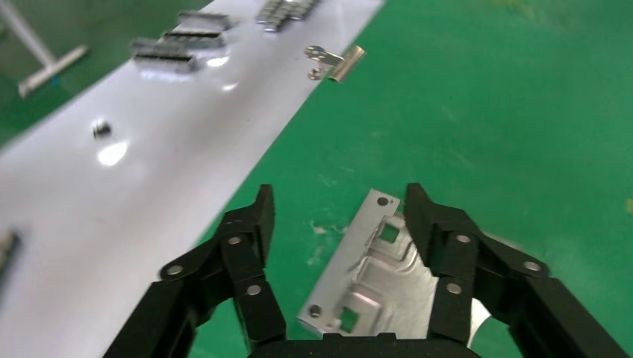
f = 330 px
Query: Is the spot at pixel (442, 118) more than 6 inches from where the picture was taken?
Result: yep
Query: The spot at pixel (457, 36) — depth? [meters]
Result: ~0.416 meters
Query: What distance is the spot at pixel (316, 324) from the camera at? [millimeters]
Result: ~213 millimeters
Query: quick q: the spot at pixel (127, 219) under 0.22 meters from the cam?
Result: nope
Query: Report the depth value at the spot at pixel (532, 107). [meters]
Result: ~0.330 meters
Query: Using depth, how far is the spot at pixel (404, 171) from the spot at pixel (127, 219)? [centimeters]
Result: ~35.3 centimeters
